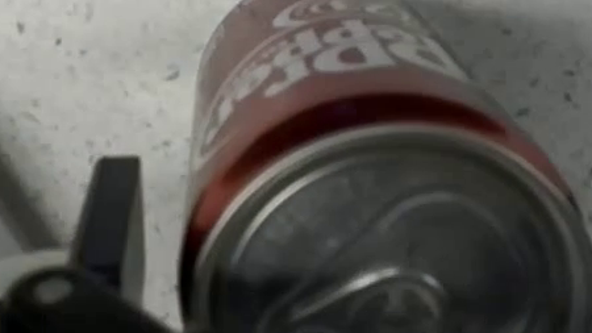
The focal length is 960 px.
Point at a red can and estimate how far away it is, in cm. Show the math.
Location: (390, 265)
Endpoints: (191, 177), (577, 213)
Span in pixels = √((577 − 191)² + (213 − 177)²) = 388 px
True span ≈ 5.3 cm
Distance = focal length × true span / span in pixels = 960 × 5.3 / 388 = 13.1 cm
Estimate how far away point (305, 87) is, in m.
0.138
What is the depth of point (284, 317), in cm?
13.1
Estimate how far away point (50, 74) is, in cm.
22.4
